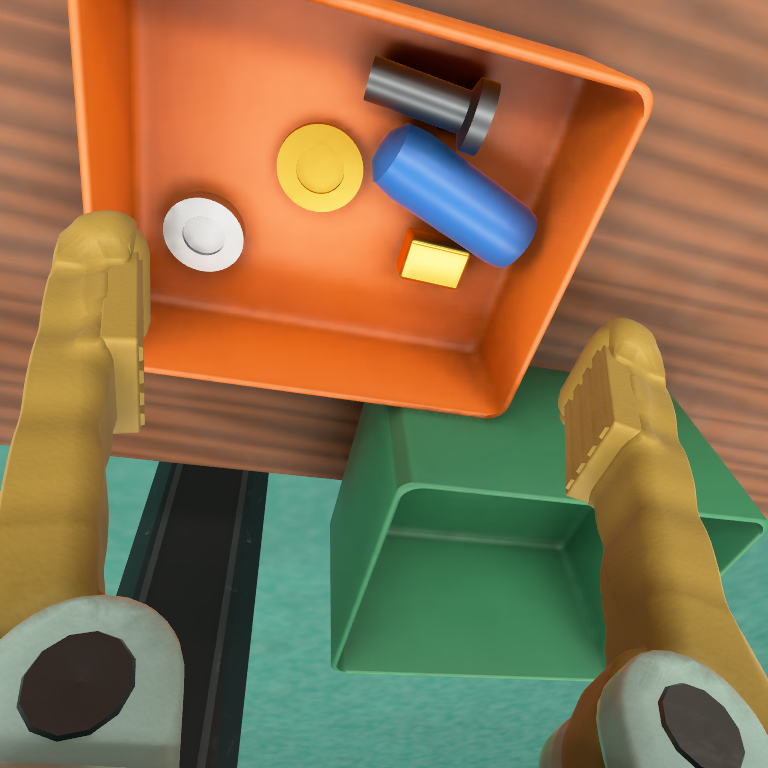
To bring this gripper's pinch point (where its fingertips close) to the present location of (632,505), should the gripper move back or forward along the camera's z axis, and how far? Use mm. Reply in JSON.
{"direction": "back", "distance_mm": 36}

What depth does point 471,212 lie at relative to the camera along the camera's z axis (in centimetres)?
20.3

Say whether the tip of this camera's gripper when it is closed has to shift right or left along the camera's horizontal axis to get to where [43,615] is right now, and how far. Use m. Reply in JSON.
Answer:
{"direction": "left", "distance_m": 0.031}

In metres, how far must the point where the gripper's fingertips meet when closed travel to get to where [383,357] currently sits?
0.115

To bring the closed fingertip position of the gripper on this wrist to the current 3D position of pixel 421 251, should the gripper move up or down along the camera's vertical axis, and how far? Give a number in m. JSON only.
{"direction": "up", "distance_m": 0.037}

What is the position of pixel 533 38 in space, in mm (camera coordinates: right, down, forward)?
(52, -120, 196)

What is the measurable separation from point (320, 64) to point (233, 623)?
1.438ft

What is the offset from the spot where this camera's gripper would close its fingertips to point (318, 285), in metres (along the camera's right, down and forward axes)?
(-0.026, -0.027, 0.110)

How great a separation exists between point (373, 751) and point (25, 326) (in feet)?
9.188

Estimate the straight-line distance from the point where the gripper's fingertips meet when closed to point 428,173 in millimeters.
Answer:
84

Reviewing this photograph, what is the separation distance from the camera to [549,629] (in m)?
0.325

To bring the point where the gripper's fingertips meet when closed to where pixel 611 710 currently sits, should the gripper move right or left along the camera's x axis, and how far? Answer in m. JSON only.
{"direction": "right", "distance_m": 0.028}

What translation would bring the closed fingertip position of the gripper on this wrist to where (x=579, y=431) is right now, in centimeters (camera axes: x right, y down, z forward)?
(4.4, 2.5, -1.2)

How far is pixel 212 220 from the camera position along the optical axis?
8.56 inches

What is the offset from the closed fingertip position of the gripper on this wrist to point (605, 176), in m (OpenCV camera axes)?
(0.073, -0.051, 0.047)

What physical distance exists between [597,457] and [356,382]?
0.132m

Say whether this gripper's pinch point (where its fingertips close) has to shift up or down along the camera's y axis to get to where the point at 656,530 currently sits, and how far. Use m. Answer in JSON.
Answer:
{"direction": "down", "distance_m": 0.038}

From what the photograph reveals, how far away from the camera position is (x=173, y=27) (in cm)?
18.4

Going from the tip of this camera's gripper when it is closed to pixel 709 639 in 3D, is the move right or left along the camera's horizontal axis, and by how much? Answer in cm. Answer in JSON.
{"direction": "right", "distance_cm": 4.5}

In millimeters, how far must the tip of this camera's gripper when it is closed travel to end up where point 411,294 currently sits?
120
